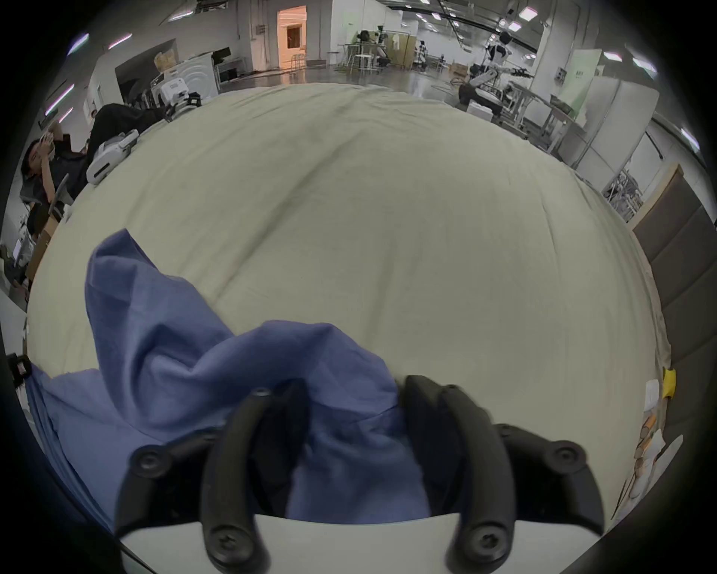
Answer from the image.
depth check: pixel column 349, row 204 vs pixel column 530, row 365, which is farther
pixel column 349, row 204
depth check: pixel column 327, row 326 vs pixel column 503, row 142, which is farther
pixel column 503, row 142
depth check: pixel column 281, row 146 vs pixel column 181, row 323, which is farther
pixel column 281, row 146
